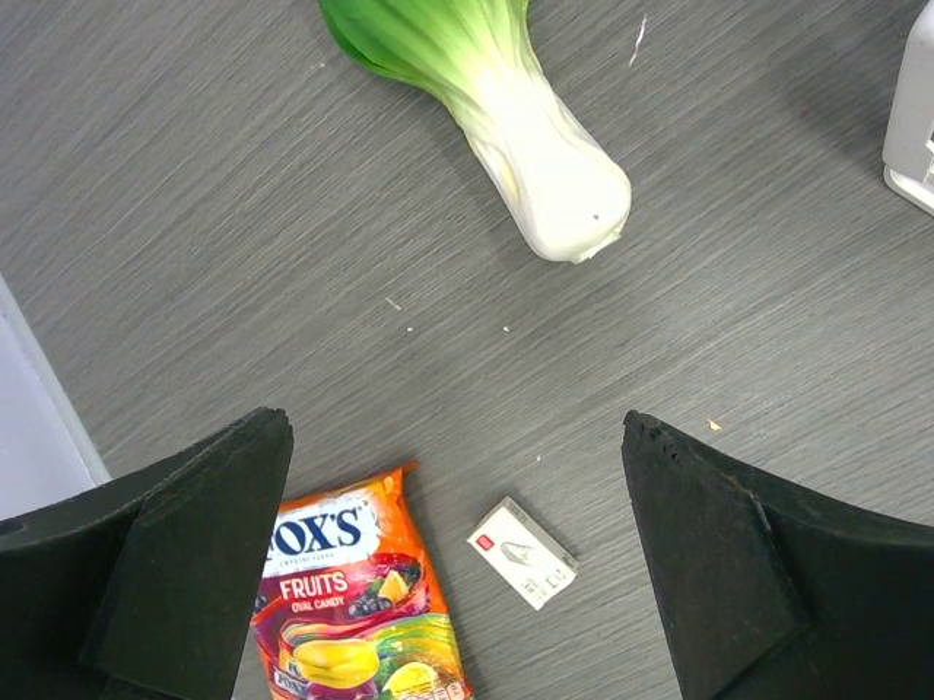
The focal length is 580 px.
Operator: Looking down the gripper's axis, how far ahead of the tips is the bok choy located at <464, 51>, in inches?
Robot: Approx. 7.1 in
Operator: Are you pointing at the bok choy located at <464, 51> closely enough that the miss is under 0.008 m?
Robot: Nope
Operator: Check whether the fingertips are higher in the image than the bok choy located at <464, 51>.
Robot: Nope
